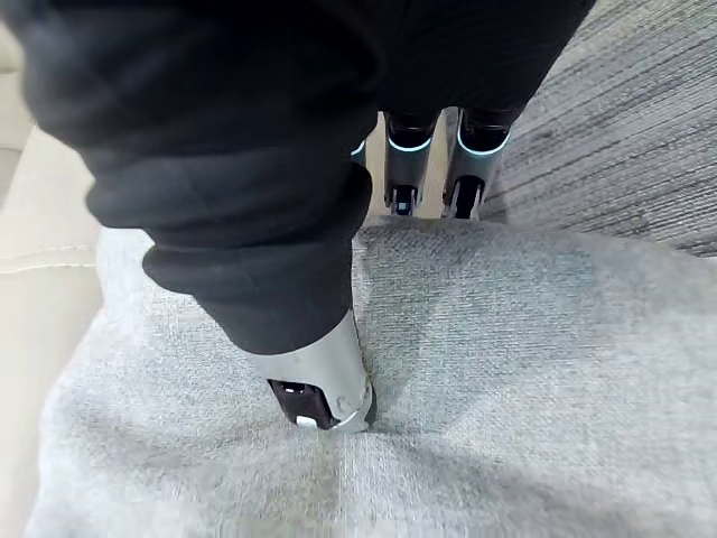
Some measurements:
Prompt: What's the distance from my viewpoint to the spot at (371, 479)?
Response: 4.1 in or so.

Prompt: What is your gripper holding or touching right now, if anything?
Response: Soft grey woven fabric.

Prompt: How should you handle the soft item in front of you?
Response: Pinch it firmly enough that it doesn't slip, and move it slowly so the fabric doesn't snag or stretch.

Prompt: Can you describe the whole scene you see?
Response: A robot hand with dark sleeves and silvery fingertips is pressed against a light grey, woven-fabric item that fills the lower part of the view. A smooth cream surface with a stitched seam is on the left. A grey surface with dark streaky lines is at the upper right.

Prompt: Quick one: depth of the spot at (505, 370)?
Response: Estimated at 4.3 in.

